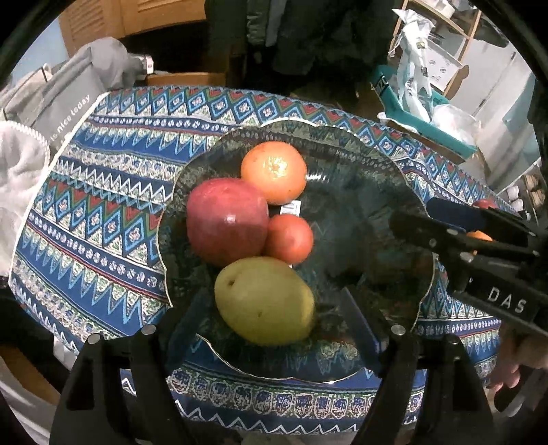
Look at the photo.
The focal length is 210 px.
**Question:** For point (x=381, y=247) and point (x=393, y=108), which is farther from the camera?
**Answer:** point (x=393, y=108)

**Question:** I want to know how far point (x=429, y=172) is from the camera. (Unit: centimeters) Number only.
**Answer:** 25.1

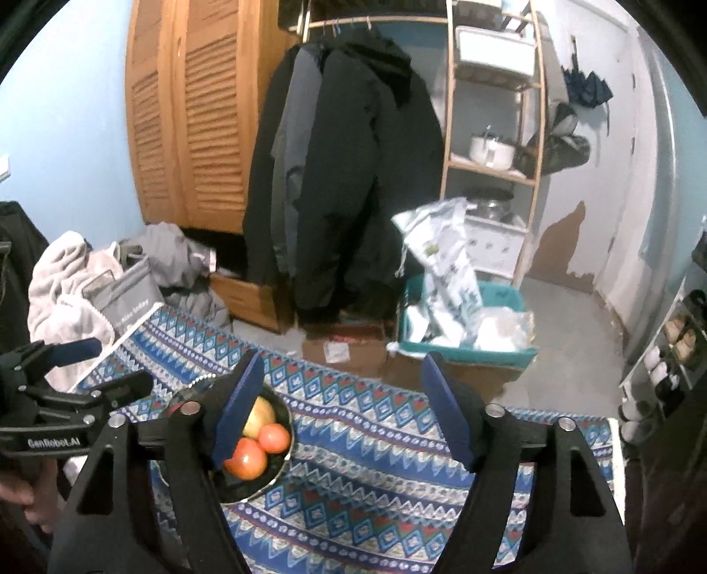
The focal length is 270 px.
**Question:** For point (x=272, y=144) and point (x=281, y=309), which is farther from the camera?
**Answer:** point (x=281, y=309)

**Question:** I want to know how far point (x=475, y=310) is from the camera. (Unit: centimeters) Number only.
**Answer:** 64.0

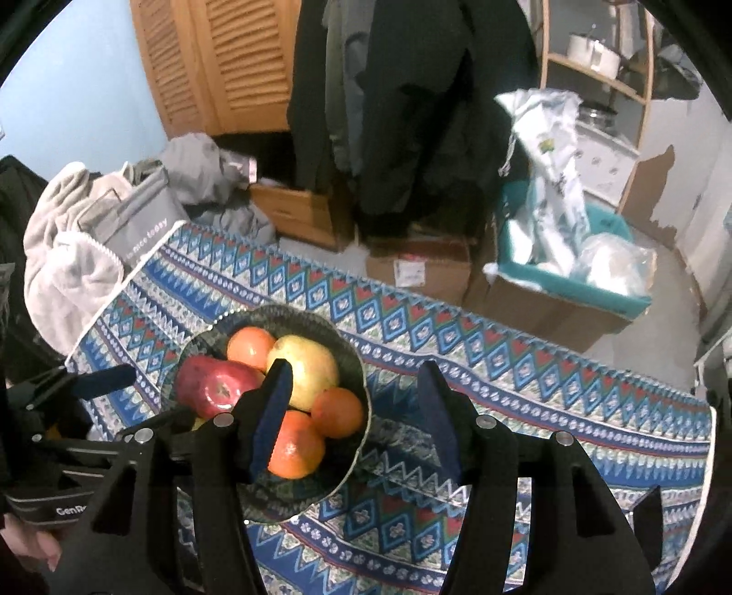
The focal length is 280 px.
**Question:** For point (x=123, y=383) and point (x=560, y=205), which is farther from the camera?
**Answer:** point (x=560, y=205)

**Question:** I want to know how far point (x=279, y=180) is from the camera. (Unit: centimeters) Number only.
**Answer:** 88.2

